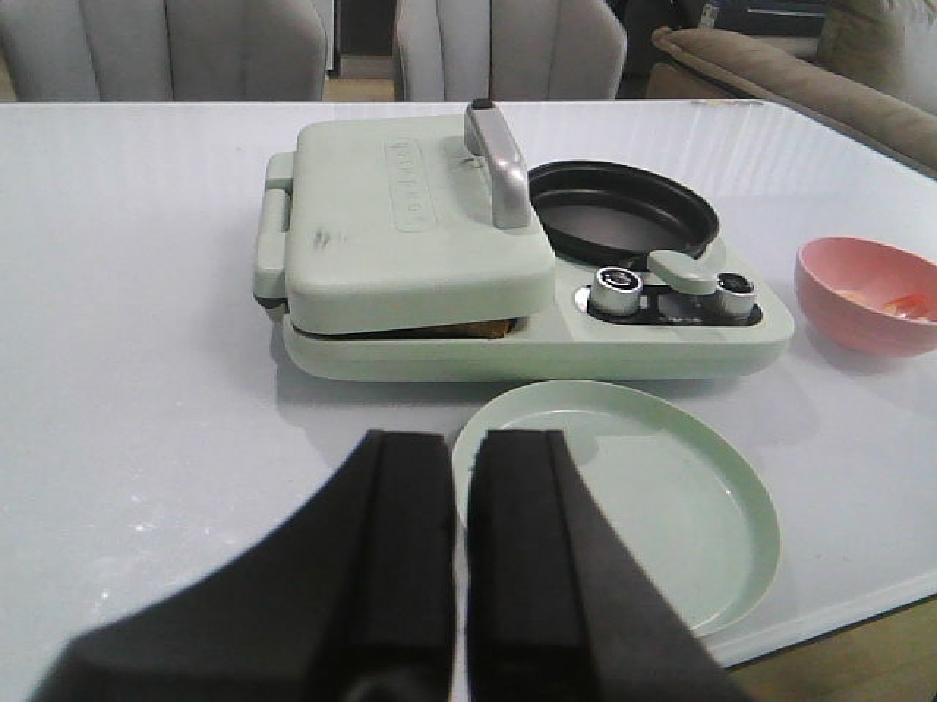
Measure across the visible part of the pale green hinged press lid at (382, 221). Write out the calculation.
Actual size ≈ 15.2 cm
Edges: (289, 231), (530, 207)
Size in pixels = √((530 - 289)² + (231 - 207)²) = 242 px
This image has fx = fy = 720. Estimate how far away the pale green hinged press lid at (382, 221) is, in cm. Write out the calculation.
Depth = focal length · actual size / size in pixels = 720 · 15.2 / 242 = 45.2 cm
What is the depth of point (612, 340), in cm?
45.3
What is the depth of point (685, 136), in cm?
98.0
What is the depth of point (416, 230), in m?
0.45
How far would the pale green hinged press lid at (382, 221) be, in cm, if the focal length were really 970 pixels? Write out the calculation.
Depth = focal length · actual size / size in pixels = 970 · 15.2 / 242 = 60.9 cm
